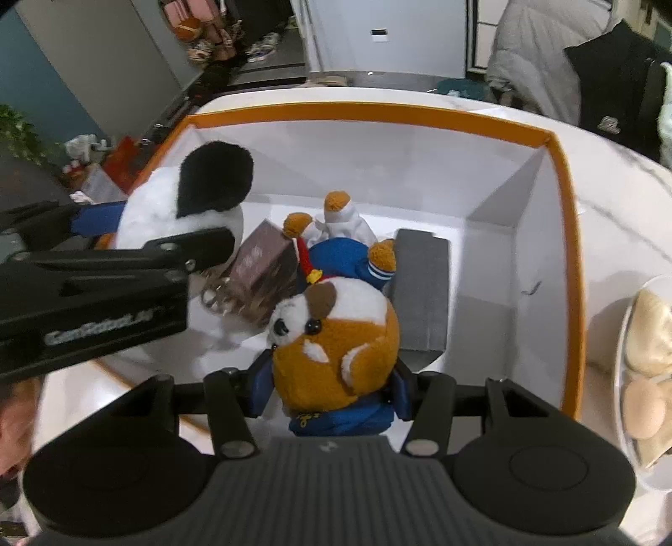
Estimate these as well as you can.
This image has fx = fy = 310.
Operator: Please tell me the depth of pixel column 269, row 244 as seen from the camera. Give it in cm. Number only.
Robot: 19
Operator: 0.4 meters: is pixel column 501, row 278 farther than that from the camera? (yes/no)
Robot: No.
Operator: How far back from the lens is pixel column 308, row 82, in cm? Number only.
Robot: 154
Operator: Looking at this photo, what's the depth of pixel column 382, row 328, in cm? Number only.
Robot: 11
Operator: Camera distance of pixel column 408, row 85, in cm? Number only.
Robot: 146
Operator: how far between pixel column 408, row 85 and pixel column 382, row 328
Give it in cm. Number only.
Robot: 180
